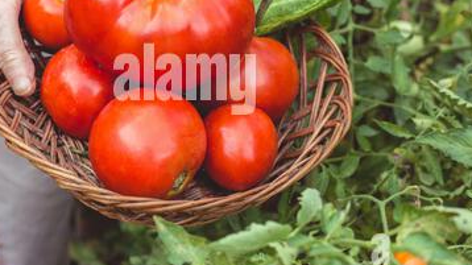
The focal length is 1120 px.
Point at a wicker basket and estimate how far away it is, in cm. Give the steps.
Position in the image: (202, 195)
Endpoints: (7, 143), (347, 127)
Span in the image = sqrt((347 - 7)**2 + (143 - 127)**2) = 340 px
Actual span ~ 26.4 cm
Distance from the camera = focal length * actual span / span in the image = 1120 * 26.4 / 340 = 87.0 cm
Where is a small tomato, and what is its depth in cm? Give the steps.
Position in the image: (147, 145)
Endpoints: (88, 152), (205, 137)
Span in the image = sqrt((205 - 88)**2 + (152 - 137)**2) = 118 px
Actual span ~ 8.4 cm
Distance from the camera = focal length * actual span / span in the image = 1120 * 8.4 / 118 = 79.7 cm
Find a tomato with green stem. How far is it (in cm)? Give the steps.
Position in the image: (157, 11)
Endpoints: (67, 1), (253, 20)
Span in the image = sqrt((253 - 67)**2 + (20 - 1)**2) = 187 px
Actual span ~ 13.5 cm
Distance from the camera = focal length * actual span / span in the image = 1120 * 13.5 / 187 = 80.9 cm
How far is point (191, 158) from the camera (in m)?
0.810
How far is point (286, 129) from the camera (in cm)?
90.4
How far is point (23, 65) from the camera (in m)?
0.878
